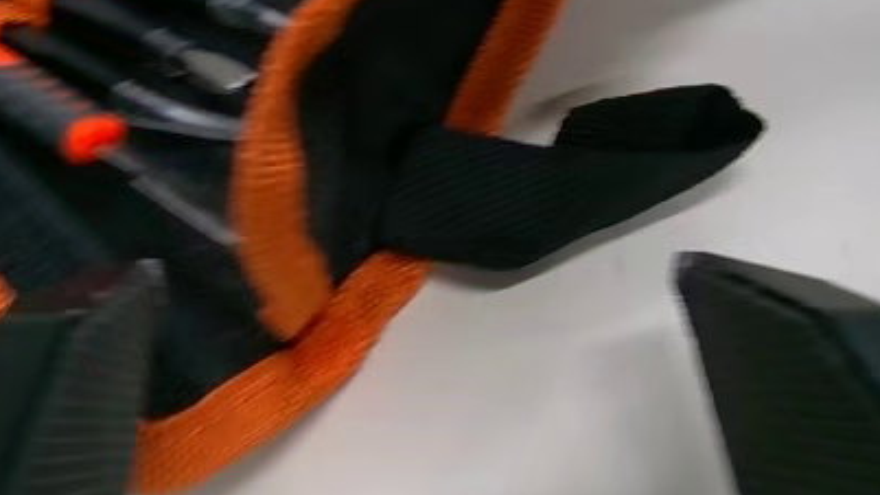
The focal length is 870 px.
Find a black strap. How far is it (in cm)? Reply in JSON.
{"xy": [565, 169], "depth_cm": 11.9}
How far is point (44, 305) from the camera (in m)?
0.078
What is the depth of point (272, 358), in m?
0.119
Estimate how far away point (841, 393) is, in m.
0.069
